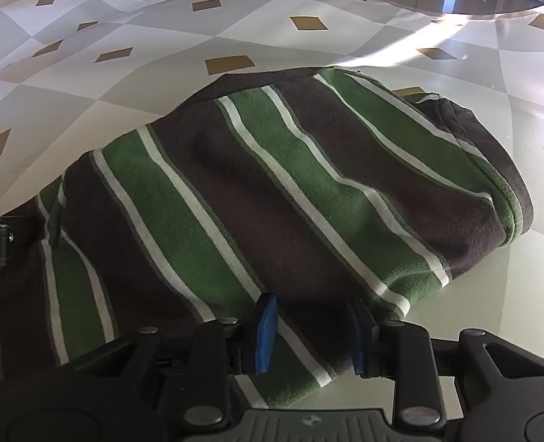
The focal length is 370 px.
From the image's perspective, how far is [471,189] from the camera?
0.171 m

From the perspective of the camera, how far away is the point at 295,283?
0.167 meters

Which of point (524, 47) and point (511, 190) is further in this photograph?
point (524, 47)

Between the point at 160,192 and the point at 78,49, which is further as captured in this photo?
the point at 78,49

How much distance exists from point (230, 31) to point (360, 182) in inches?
13.66

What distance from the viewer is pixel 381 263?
6.46 inches

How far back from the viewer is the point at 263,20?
449mm

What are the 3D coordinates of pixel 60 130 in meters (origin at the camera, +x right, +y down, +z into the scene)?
(-0.191, -0.079, 0.285)

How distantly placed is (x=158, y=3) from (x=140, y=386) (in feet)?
2.032

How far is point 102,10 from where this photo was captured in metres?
0.675

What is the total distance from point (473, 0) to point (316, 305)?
202.4cm

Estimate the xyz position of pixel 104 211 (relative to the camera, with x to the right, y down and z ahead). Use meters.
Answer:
(-0.087, -0.005, 0.178)

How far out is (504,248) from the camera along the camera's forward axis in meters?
0.182

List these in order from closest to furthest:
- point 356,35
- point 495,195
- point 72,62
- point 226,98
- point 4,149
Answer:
point 495,195, point 226,98, point 4,149, point 72,62, point 356,35

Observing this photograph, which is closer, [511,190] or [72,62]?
[511,190]

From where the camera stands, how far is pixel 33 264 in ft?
0.620

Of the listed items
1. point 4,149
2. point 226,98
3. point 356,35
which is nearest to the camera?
point 226,98

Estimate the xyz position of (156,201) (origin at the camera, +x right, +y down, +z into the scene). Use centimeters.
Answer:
(-5.6, -0.9, 17.5)

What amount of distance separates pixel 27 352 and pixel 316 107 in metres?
0.217

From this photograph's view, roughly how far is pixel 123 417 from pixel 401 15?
2.118 feet

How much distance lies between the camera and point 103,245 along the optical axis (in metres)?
0.178

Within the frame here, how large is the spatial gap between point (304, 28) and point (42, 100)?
1.089 ft

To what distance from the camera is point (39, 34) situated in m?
0.602
